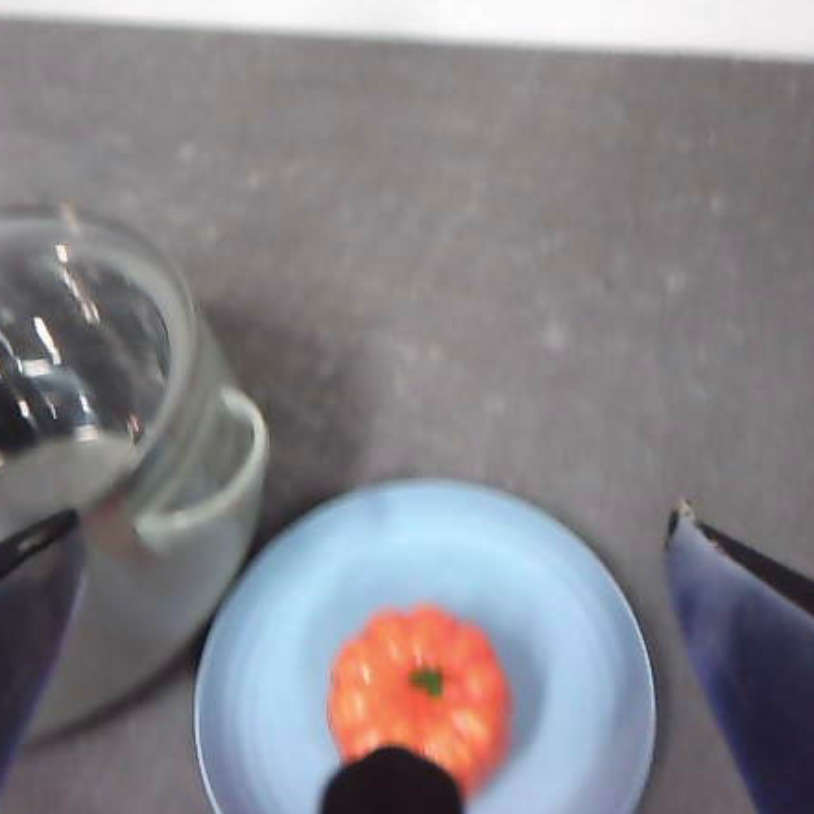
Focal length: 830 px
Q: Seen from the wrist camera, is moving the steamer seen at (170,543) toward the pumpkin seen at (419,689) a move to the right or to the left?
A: right
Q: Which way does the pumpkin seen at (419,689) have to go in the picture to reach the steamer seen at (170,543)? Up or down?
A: up
